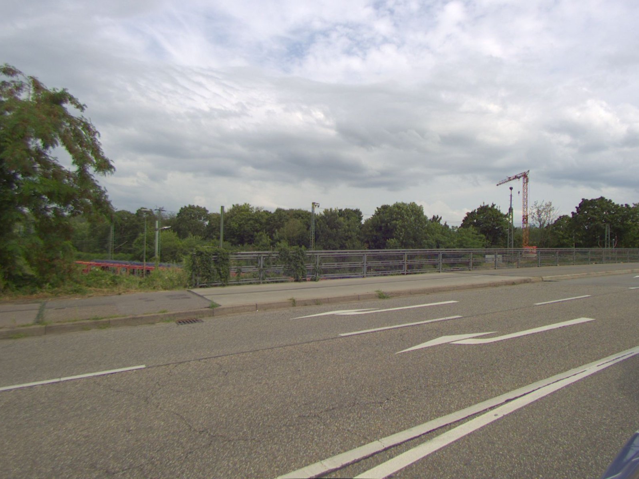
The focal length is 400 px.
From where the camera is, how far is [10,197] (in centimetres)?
997

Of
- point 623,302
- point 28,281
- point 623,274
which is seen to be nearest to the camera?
point 623,302

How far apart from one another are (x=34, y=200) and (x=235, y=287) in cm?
543

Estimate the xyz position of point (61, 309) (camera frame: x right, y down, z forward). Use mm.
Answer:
(-5400, 1423, 8500)

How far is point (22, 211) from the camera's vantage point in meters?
10.1

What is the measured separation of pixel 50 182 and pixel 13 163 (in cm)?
165

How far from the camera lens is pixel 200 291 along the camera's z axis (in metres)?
11.0

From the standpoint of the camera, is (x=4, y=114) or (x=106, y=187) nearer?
(x=4, y=114)

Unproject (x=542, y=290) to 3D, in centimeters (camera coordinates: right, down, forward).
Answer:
(694, 153, 1214)

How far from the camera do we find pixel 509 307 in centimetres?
909

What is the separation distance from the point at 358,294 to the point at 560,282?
8.94 meters

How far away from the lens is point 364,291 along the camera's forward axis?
1111cm

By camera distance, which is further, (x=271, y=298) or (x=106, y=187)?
(x=106, y=187)

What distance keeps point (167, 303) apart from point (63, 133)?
4.86m

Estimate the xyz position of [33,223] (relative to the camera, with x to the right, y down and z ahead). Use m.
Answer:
(-7.94, -0.42, 11.26)

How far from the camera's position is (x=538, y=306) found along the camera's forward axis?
9.10 m

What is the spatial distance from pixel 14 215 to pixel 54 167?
6.57 feet

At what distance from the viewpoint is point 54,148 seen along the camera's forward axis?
36.8 ft

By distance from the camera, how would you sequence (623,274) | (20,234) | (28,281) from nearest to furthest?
(20,234), (28,281), (623,274)

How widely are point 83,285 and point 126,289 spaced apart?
1134mm

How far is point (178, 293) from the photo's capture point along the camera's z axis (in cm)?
1083

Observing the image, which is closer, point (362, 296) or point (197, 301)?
point (197, 301)

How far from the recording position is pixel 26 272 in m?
12.3
